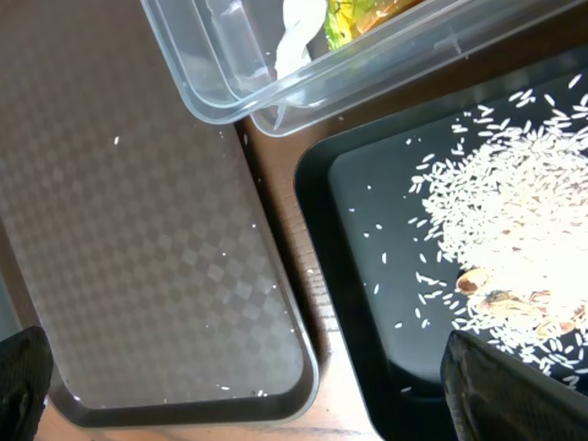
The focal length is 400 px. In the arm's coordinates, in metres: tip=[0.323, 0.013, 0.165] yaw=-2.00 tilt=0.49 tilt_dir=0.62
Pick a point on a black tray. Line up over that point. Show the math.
Black tray: pixel (355, 172)
Where the gripper would land: (358, 229)
Gap right in the picture ≈ -0.004 m
Gap up in the picture ≈ 0.035 m
Picture right, in the arm's axes = (cos(yaw), sin(yaw)) = (cos(-2.00), sin(-2.00)) = (-0.416, -0.909)
Picture up, in the arm's axes = (-sin(yaw), cos(yaw)) = (0.909, -0.416)
Move = gap right × picture right + gap up × picture up = -0.004 × (-0.416, -0.909) + 0.035 × (0.909, -0.416) = (0.033, -0.011) m
New position = tip + move = (0.323, 0.013) + (0.033, -0.011) = (0.356, 0.002) m
Length of the move = √(0.033² + (-0.011)²) = 0.035 m
Lined up to begin with (within 0.02 m)? 0.035 ≥ 0.02, so no
